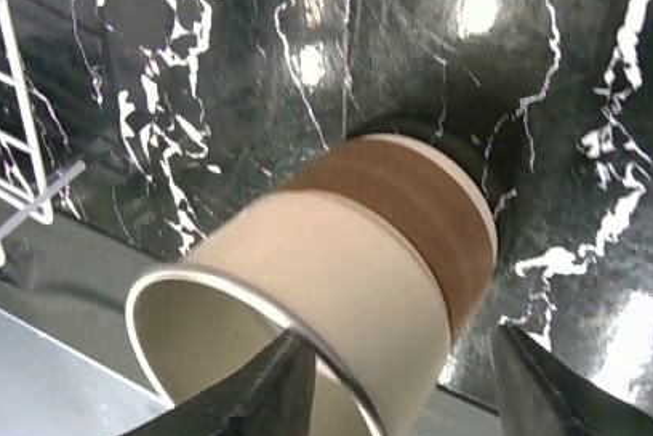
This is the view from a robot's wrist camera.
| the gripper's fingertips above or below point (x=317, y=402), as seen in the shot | above |
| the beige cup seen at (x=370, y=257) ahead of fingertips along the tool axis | 1.3 centimetres |
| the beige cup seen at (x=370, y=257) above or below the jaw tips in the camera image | above |
